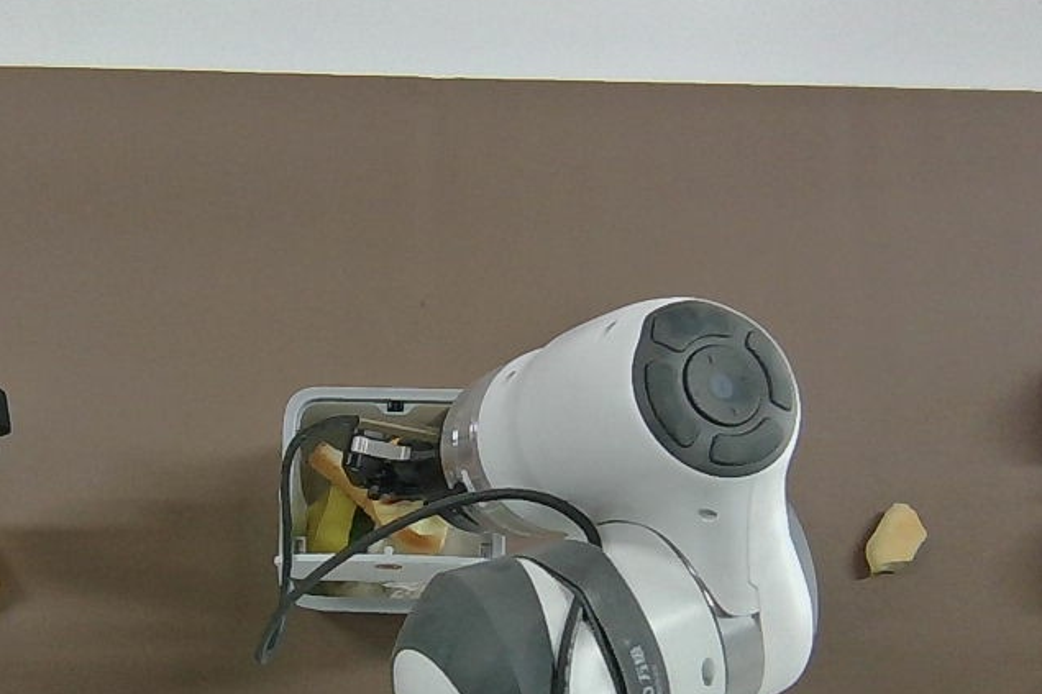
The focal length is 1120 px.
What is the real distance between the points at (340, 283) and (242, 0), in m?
0.260
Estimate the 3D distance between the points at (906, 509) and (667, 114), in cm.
37.5
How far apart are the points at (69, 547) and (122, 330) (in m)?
0.177
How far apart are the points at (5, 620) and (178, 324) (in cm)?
26.8
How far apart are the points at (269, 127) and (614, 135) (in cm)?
28.4
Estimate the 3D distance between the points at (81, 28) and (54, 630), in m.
0.498
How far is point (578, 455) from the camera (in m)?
0.451
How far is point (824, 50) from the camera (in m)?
0.940
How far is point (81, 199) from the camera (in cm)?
91.6
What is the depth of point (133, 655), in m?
0.860
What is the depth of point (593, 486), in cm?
45.6
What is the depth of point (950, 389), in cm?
89.5
